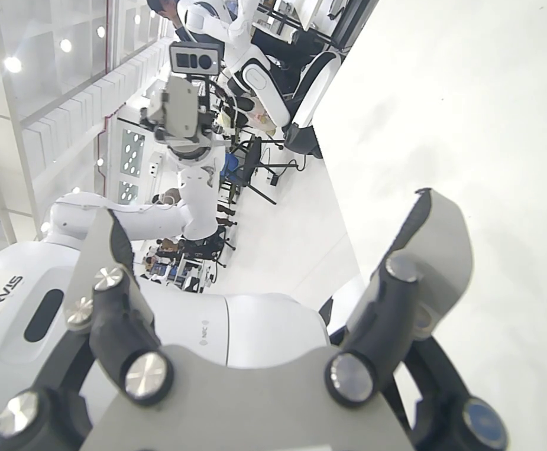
Tell me if the spot at (453, 149) is nearer to the camera than 0.44 metres. Answer yes or no. -> Yes
Distance from camera to the spot at (221, 245) minus distance to the spot at (346, 30): what is it? -> 2.31 metres
What's the distance to the spot at (291, 54) from the camera position? -> 2.13 metres
Say which is nearer to the lens: the spot at (301, 251) or the spot at (94, 34). -> The spot at (301, 251)
From where this photo was taken, how far away is the spot at (199, 27)? -> 1.37 metres
